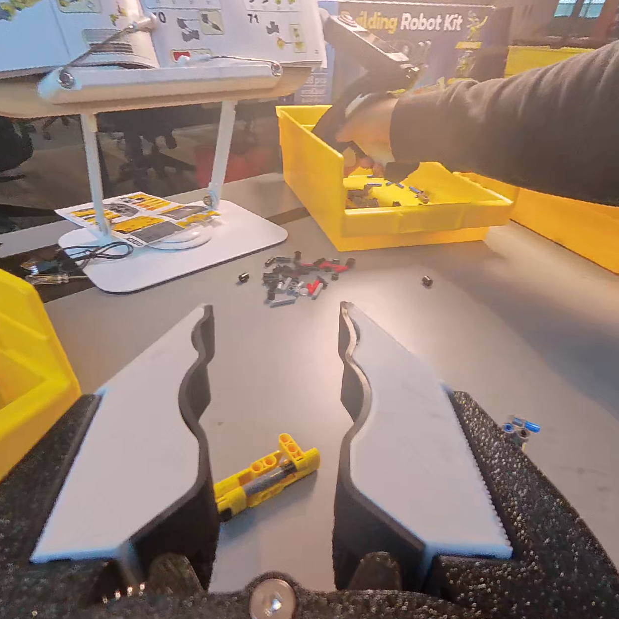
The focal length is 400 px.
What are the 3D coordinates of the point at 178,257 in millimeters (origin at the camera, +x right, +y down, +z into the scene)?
(-141, -52, 426)

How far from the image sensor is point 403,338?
0.339m

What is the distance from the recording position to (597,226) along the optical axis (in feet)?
1.533

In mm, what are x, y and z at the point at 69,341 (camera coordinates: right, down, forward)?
(-193, 28, 307)

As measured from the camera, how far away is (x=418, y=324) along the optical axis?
359mm

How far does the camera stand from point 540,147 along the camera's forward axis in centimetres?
36.8

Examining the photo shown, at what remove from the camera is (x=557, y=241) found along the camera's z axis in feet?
1.700

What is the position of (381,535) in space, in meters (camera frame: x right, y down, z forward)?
(0.012, 0.039, 0.066)

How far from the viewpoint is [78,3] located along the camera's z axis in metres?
0.296

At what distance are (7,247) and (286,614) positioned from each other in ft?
1.698

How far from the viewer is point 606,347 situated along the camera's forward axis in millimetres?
347

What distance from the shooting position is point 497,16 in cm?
69.5

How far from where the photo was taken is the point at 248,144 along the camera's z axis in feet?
2.485

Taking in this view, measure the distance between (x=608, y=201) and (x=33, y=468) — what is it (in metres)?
0.427

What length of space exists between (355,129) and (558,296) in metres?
0.305
